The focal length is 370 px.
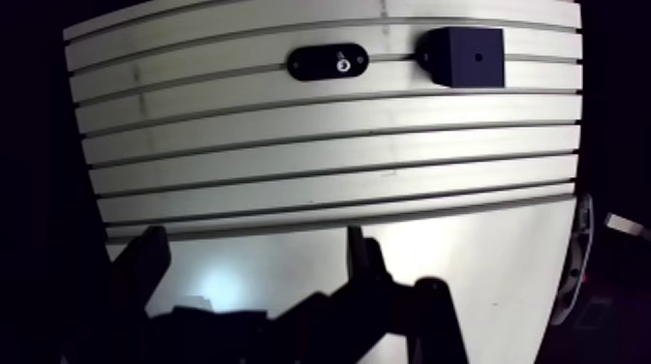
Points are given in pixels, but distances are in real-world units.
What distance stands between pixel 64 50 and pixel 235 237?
0.399 metres

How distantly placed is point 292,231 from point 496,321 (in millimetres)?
422

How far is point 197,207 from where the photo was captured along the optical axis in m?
0.528

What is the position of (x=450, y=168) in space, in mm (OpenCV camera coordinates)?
(188, -34, 517)

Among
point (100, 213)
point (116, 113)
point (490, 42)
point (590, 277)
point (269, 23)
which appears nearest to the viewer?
point (490, 42)

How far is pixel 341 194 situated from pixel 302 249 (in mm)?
100

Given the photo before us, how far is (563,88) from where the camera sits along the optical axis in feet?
1.555

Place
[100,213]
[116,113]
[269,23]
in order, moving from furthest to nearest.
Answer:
[100,213]
[116,113]
[269,23]

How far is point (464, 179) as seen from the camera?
0.523 m

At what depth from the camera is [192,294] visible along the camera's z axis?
56.6 cm

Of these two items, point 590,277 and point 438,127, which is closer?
point 438,127

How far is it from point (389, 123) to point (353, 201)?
0.125 m

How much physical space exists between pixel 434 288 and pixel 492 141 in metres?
0.456

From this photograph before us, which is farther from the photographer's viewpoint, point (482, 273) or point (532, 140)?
point (482, 273)

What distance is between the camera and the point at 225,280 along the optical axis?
0.558 metres

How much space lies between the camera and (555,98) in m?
0.479

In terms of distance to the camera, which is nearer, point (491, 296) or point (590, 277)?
point (491, 296)

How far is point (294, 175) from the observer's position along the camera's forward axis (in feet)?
1.703

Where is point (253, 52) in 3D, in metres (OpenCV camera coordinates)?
(-0.089, -0.182, 0.455)

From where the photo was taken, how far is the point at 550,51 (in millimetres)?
454

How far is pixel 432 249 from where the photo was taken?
55.1cm

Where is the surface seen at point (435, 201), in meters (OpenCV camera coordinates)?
(0.169, 0.014, 0.536)

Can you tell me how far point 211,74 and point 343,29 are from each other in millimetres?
184
